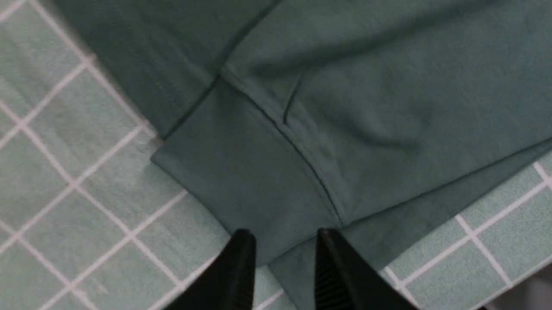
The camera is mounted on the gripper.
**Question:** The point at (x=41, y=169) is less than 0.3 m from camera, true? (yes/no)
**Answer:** Yes.

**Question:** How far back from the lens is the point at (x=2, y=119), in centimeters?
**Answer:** ~19.3 cm.

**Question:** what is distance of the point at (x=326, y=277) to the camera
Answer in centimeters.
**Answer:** ~9.6 cm.

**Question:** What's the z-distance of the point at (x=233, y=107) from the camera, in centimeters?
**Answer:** ~19.5 cm.

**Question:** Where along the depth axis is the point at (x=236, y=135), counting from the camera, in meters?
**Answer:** ~0.198 m.

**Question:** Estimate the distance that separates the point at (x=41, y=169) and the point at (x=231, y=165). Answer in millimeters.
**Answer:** ~96 mm.

